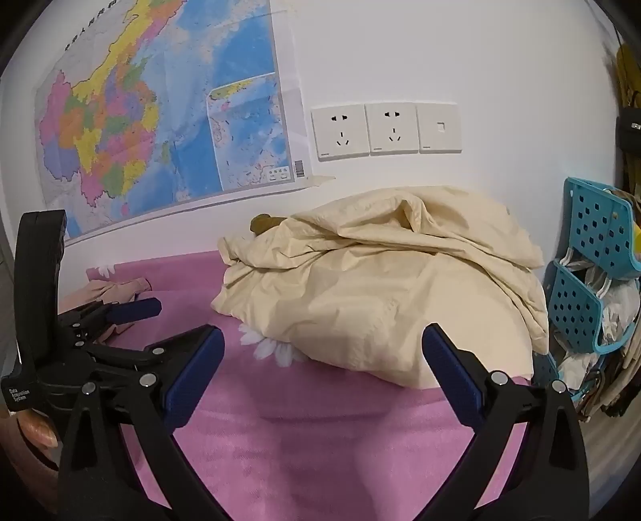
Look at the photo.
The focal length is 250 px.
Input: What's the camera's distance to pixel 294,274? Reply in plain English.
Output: The range from the camera to pixel 294,274 is 24.1 centimetres.
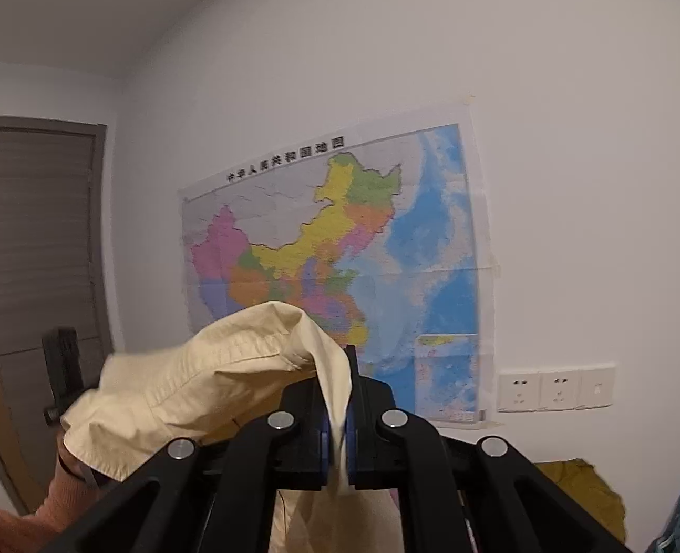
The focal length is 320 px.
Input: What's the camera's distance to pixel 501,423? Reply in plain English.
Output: The range from the camera to pixel 501,423 is 53.2 centimetres.
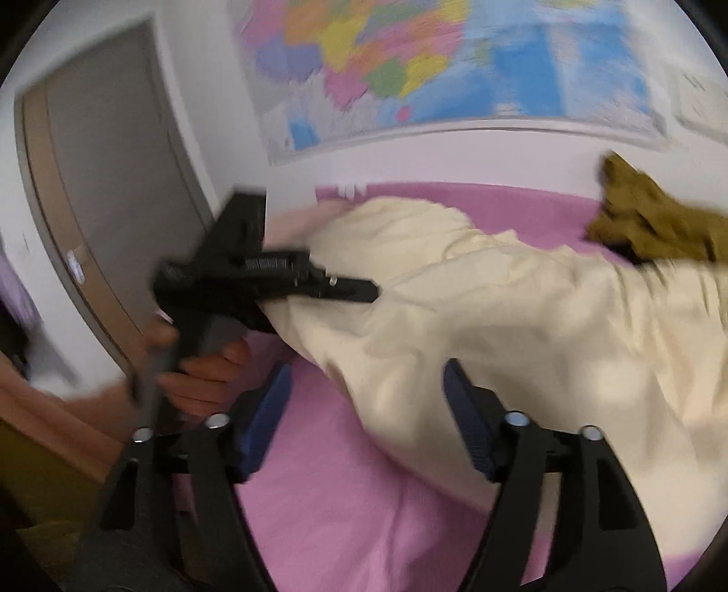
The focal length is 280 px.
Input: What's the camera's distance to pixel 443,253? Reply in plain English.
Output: The range from the camera to pixel 443,253 is 25.6 centimetres.
